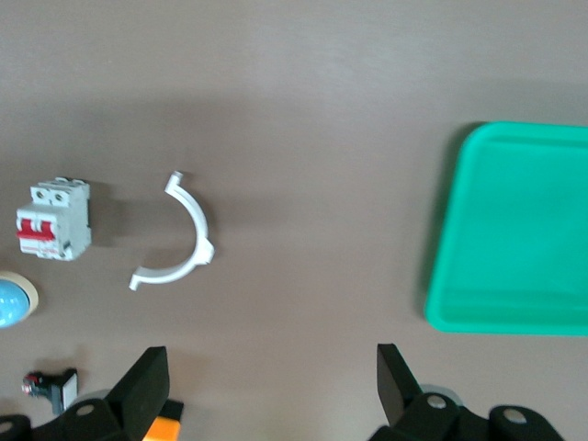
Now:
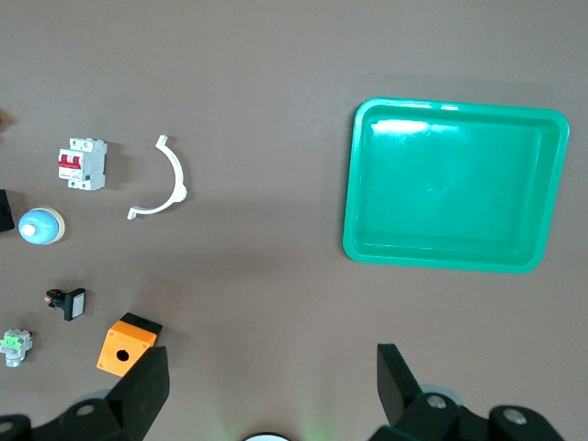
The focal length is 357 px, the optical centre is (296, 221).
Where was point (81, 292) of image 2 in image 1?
[71, 375]
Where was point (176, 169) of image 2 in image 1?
[198, 221]
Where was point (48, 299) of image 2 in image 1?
[27, 388]
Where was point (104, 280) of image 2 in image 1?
[102, 358]
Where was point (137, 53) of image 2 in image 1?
[126, 44]
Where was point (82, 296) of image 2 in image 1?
[73, 380]
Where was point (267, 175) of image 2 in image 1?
[327, 223]
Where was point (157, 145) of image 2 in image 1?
[167, 190]
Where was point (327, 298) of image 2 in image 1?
hidden
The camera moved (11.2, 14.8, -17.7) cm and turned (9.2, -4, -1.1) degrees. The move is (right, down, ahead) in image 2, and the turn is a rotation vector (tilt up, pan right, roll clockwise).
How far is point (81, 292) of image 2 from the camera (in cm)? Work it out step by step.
Same point in image 1: (71, 375)
Lens distortion: small
Corrected for the turn = (71, 375) rotated by (-9.2, 4, 1.1) degrees = (84, 436)
Parallax in y = 436 - 292 = 144 px
Pixels from centre = 436 - 221 = 215 px
Depth = (focal length × move down - pixels from centre × move ahead) / parallax = (357 × 14.8 - 215 × (-17.7)) / 144 = (5283.6 - (-3805.5)) / 144 = 9089.1 / 144 = 63.1 cm
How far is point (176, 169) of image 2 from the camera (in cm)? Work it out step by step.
Same point in image 1: (198, 221)
Lens distortion: small
Corrected for the turn = (198, 221) rotated by (-9.2, 4, 1.1) degrees = (223, 277)
Parallax in y = 277 - 169 = 108 px
Pixels from centre = 277 - 221 = 56 px
Depth = (focal length × move down - pixels from centre × move ahead) / parallax = (357 × 14.8 - 56 × (-17.7)) / 108 = (5283.6 - (-991.2)) / 108 = 6274.8 / 108 = 58.1 cm
